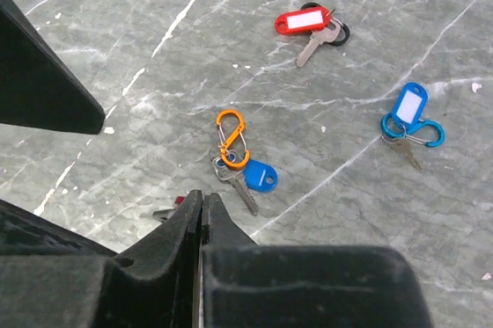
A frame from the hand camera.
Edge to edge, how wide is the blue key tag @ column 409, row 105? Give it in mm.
23

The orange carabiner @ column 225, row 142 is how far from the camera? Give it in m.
0.276

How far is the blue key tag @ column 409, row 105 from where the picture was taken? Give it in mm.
282

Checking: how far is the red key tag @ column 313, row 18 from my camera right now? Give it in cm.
30.3

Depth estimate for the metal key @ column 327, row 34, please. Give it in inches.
12.0

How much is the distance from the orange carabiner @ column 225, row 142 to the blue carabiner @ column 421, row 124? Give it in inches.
6.3

